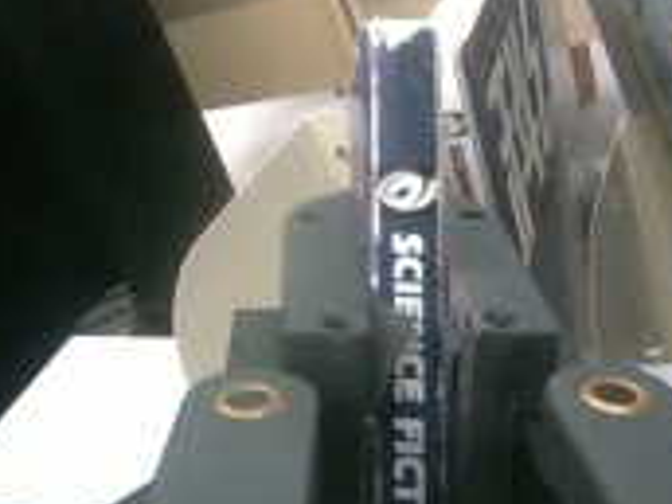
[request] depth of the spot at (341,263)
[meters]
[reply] About 0.090 m
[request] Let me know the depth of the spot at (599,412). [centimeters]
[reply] About 7.0 cm
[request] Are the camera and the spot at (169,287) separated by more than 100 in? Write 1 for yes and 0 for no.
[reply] 0
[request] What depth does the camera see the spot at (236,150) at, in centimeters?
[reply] About 249.5 cm
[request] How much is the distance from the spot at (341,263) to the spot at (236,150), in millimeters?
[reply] About 2442 mm
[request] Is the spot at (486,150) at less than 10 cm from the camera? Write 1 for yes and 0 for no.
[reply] 0
